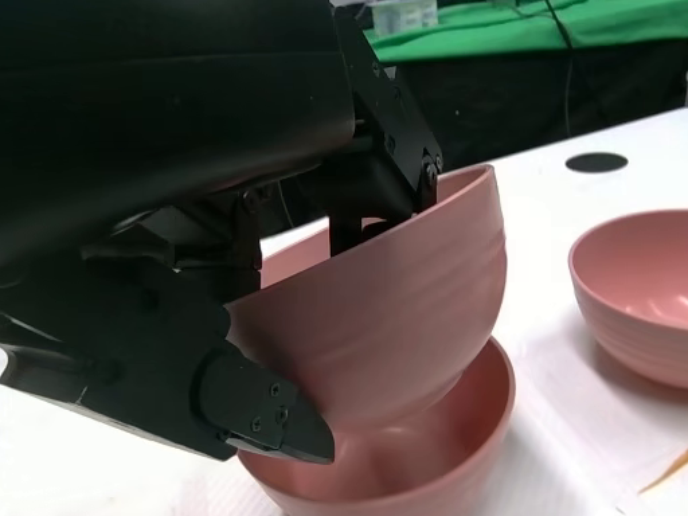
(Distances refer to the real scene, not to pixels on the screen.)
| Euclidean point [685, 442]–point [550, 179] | 35.3 cm |
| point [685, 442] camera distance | 23.6 cm |
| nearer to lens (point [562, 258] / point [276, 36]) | Point [276, 36] |
